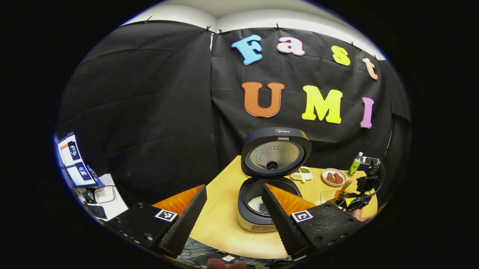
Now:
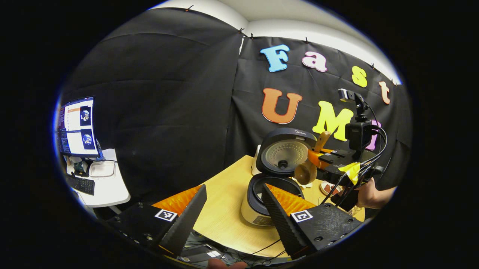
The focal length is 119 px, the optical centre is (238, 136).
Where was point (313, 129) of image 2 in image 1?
[303, 116]
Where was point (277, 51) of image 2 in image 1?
[248, 42]
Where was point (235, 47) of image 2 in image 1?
[204, 46]
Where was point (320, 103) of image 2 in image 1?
[305, 88]
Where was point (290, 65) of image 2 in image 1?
[265, 54]
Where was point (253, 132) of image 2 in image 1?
[241, 130]
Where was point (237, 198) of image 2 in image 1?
[233, 205]
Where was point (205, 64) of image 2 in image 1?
[175, 71]
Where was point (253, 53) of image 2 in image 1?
[225, 49]
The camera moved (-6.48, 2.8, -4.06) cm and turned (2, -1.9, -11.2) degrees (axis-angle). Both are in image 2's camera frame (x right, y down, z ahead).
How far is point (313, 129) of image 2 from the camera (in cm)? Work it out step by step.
Match in image 1: (303, 116)
Lens distortion: too large to triangulate
Estimated depth ≈ 77.7 cm
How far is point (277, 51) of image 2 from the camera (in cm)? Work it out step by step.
Match in image 1: (248, 42)
Lens distortion: too large to triangulate
Estimated depth ≈ 74.0 cm
